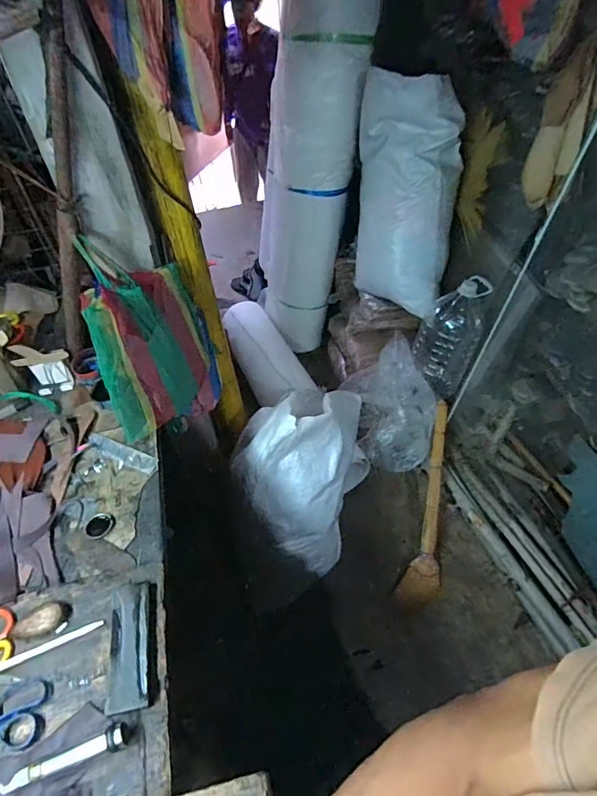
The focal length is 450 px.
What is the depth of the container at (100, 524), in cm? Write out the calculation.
Opposite edges: (85, 526), (115, 526)
True size ≈ 4.7 cm
Apparent size = 115 − 85 = 30 px
Depth = focal length × true size / apparent size = 450 × 4.7 / 30 = 70.5 cm
